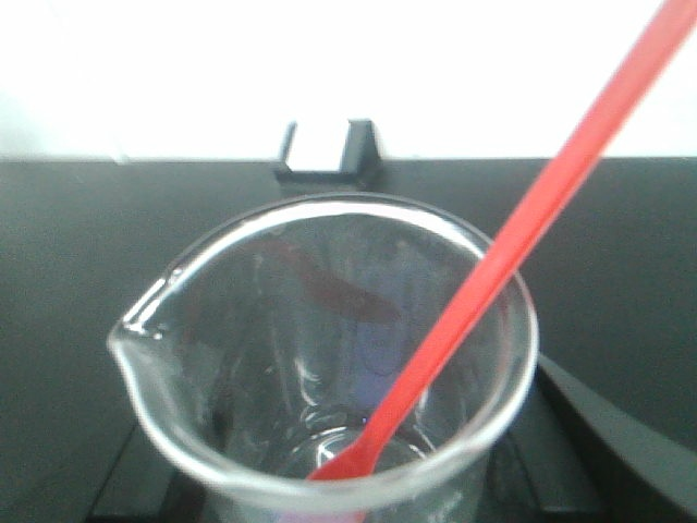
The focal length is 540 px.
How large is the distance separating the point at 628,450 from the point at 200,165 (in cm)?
96.9

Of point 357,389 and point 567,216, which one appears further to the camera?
point 567,216

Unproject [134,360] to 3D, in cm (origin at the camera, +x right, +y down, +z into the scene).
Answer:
(-3.8, 2.1, 9.6)

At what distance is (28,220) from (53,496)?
950 mm

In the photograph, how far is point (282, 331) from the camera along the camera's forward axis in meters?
0.128

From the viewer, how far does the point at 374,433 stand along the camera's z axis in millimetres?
106

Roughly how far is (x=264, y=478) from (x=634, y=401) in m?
0.428

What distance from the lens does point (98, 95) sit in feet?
3.433

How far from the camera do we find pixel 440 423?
0.403 feet

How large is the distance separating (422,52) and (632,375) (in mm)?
494

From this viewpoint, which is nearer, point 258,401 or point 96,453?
point 96,453

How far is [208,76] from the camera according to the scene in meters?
0.915

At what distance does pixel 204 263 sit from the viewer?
0.114 m

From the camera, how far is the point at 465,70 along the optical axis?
0.732 metres

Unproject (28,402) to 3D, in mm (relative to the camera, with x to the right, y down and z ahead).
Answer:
(-310, 154, 527)

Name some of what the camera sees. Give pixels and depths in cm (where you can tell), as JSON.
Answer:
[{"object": "red rod", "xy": [512, 239], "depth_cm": 8.5}, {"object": "beaker", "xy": [327, 350]}]

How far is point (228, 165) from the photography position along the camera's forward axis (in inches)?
37.73
